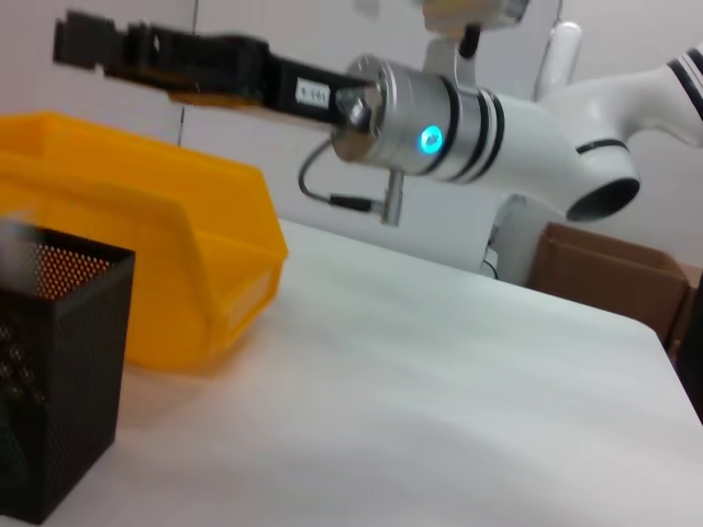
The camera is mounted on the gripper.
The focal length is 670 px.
Operator: Does the spot at (253, 281) lie farther from the camera than the spot at (31, 399)? (yes/no)
Robot: yes
Operator: Distance of the spot at (31, 399) relative to the spot at (77, 107)? [inches] Write numbers in words.
Robot: eighteen inches
Operator: Is the spot at (85, 310) set back farther from the camera than the spot at (202, 222)? (yes/no)
Robot: no
Operator: distance from camera to the spot at (270, 124)? [inches] Write numbers in words.
Robot: thirty-two inches
Operator: What's the depth to the spot at (77, 107)? [inches] Write numbers in words.
Robot: twenty-six inches
Operator: How far apart, point to point, are the spot at (202, 222) and the spot at (253, 281)? [inches] Write numbers in words.
Robot: four inches
